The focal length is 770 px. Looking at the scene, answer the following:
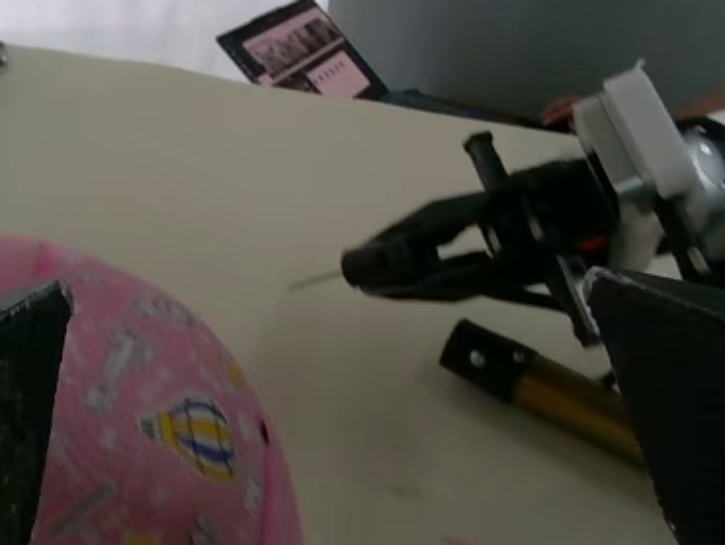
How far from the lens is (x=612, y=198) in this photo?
288mm

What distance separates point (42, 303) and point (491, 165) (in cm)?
25.5

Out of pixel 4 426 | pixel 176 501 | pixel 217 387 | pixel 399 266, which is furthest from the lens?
pixel 399 266

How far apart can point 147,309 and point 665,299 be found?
130mm

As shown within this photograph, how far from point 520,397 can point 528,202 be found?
12.4 cm

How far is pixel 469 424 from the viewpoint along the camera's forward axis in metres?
0.387

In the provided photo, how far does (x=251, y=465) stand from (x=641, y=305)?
0.104 meters

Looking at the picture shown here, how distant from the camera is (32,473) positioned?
84 millimetres

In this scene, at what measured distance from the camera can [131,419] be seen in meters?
0.151

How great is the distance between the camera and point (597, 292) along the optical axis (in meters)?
0.105

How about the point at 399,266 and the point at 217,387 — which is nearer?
the point at 217,387

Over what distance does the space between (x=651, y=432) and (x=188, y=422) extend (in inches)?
3.90

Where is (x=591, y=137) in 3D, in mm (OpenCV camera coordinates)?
(83, -50, 292)

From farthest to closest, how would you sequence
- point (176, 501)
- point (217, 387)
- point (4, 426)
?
point (217, 387) → point (176, 501) → point (4, 426)

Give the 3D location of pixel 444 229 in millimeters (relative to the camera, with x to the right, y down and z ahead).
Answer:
(32, -17, 310)

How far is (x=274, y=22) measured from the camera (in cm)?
101.7

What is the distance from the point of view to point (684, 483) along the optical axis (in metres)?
0.086

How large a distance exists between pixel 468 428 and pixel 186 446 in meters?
0.246

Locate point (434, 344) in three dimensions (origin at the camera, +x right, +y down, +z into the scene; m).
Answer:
(0.038, 0.040, 0.435)

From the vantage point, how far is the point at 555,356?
44.0 centimetres

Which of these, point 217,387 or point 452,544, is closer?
point 217,387

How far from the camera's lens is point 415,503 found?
0.340 m
